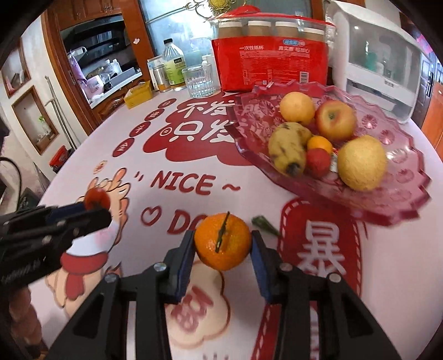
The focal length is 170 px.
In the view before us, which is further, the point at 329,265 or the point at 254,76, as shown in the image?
the point at 254,76

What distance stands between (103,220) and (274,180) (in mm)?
139

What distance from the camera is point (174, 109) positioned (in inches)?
15.26

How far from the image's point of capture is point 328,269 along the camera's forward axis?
12.3 cm

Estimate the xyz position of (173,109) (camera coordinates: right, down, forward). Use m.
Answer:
(-0.124, -0.209, 0.386)

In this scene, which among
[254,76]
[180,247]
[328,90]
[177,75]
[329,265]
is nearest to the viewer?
[180,247]

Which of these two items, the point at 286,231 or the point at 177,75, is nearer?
the point at 286,231

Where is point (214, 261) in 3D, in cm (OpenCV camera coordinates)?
(-0.5, 4.4, 9.8)

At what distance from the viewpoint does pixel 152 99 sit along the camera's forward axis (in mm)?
500

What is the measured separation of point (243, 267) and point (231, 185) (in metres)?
0.098

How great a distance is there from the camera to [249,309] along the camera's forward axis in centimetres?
11.7

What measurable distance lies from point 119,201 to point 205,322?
0.656 feet

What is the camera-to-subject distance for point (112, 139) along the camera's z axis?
362 millimetres

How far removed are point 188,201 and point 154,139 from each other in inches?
7.09

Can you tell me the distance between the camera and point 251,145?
143 millimetres

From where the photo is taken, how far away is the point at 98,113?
996 mm

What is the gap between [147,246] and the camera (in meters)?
0.170
